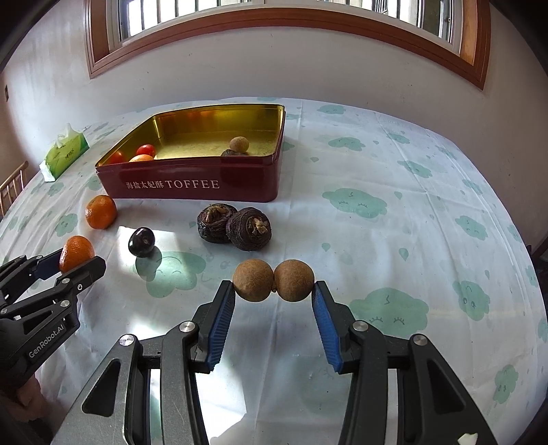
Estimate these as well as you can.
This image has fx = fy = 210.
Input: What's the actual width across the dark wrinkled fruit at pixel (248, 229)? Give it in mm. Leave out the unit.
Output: 33
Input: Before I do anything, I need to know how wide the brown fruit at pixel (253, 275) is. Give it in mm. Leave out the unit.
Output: 22
